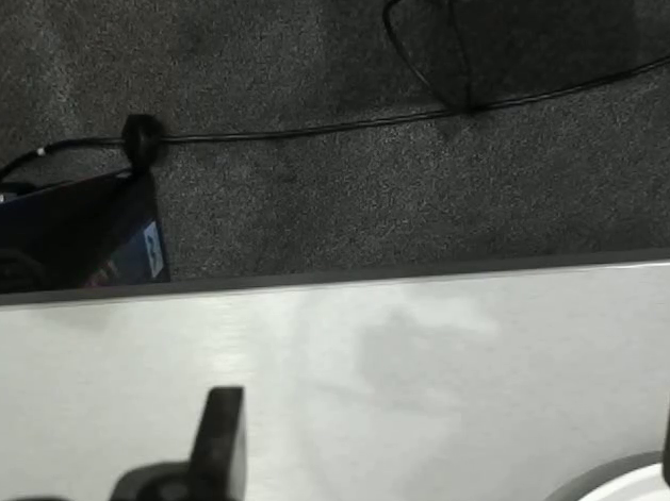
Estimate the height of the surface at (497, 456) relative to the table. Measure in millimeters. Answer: 0 mm
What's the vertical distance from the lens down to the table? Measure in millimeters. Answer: 481 mm
